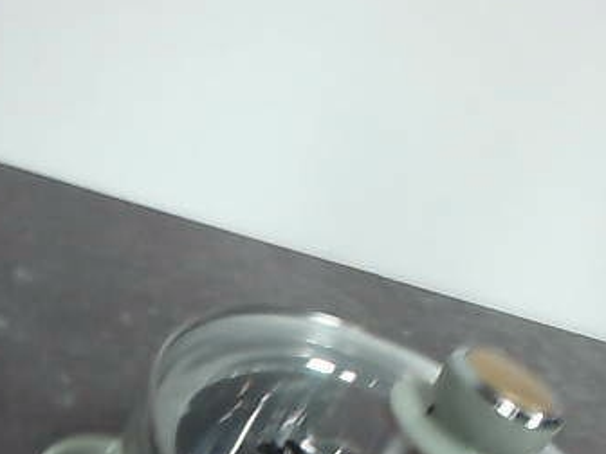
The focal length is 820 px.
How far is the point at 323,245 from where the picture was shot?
915 millimetres

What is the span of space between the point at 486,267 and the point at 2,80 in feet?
1.94

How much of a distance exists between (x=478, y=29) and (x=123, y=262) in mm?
435

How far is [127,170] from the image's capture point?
79.7cm

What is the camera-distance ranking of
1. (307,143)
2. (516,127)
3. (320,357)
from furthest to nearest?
1. (516,127)
2. (307,143)
3. (320,357)

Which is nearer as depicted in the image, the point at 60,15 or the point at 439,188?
the point at 60,15

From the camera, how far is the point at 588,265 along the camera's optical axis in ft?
3.50

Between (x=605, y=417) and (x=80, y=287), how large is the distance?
0.57 m

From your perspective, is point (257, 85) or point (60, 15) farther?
point (257, 85)

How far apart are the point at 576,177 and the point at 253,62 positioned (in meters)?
0.43

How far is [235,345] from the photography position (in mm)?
358

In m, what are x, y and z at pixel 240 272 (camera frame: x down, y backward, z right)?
(0.043, -0.767, -0.059)

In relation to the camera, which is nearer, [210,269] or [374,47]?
[210,269]

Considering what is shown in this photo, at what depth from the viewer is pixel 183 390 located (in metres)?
0.31

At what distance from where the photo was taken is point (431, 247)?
96.7 centimetres

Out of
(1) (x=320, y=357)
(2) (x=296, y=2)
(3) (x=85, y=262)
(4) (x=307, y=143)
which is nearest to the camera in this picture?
(1) (x=320, y=357)

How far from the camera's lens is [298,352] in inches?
15.30

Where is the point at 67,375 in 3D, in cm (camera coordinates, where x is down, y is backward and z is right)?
(9.4, -51.0, -15.0)

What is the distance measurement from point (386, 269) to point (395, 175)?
4.65 inches

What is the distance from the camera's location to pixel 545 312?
1.08 metres

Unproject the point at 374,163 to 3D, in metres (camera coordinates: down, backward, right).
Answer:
(-0.068, -0.889, 0.076)

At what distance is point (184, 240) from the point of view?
77.9 centimetres

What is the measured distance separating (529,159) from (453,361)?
0.69 metres
